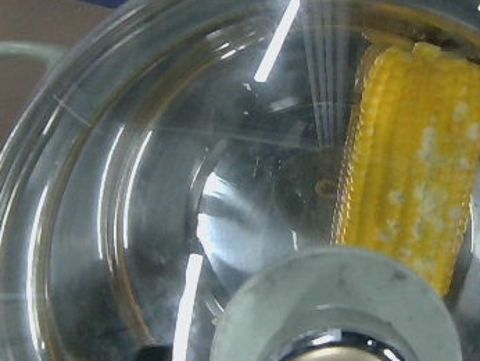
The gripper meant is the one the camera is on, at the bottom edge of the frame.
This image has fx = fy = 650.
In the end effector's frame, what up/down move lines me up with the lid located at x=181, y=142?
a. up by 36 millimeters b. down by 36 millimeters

a

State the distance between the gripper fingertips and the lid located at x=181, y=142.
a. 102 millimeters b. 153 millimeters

b

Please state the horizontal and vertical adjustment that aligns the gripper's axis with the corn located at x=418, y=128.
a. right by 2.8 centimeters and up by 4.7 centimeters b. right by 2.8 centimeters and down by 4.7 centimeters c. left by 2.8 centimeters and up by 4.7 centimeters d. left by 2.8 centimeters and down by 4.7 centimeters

a

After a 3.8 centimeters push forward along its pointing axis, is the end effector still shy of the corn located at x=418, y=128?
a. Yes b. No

a

